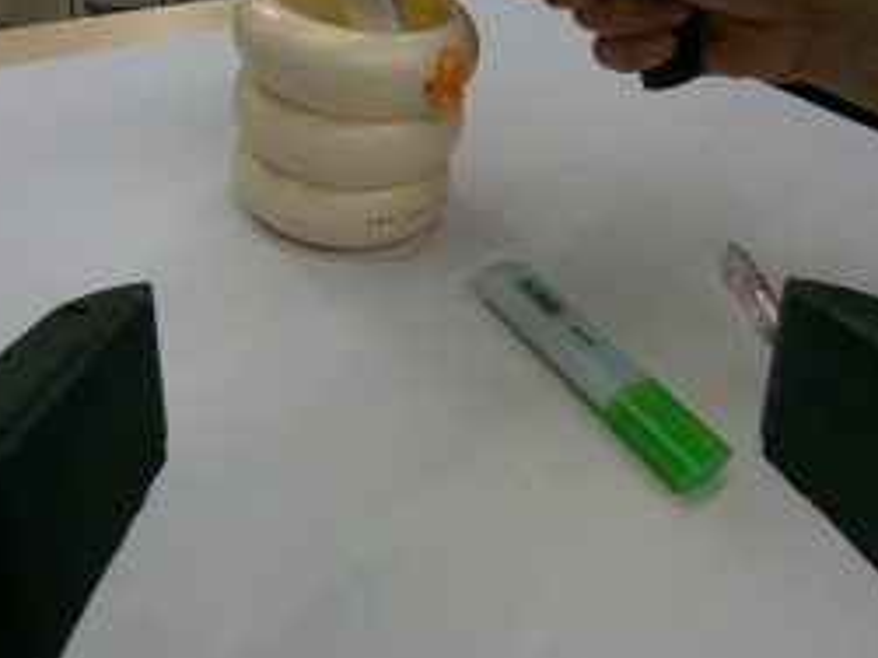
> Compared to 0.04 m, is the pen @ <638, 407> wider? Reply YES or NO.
NO.
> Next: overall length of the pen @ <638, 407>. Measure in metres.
close to 0.116 m
